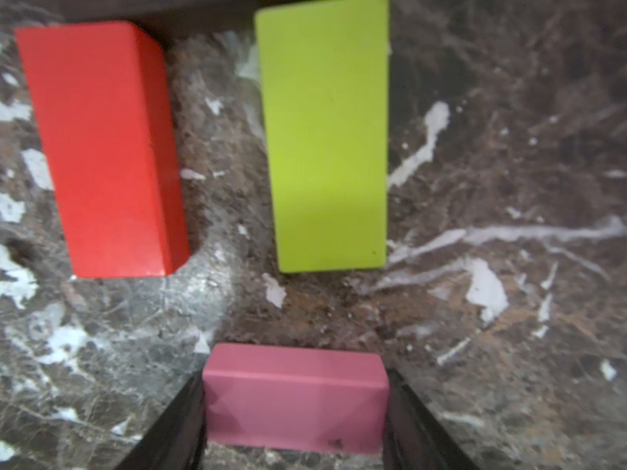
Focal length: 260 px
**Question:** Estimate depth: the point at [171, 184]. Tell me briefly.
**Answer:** Approximately 7.5 cm.

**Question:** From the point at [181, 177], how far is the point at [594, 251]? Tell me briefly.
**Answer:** Estimated: 13.3 cm.

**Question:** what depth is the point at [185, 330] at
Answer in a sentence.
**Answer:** Its depth is about 9.5 cm.

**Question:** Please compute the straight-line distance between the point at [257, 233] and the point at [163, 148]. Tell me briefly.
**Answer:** ~3.6 cm

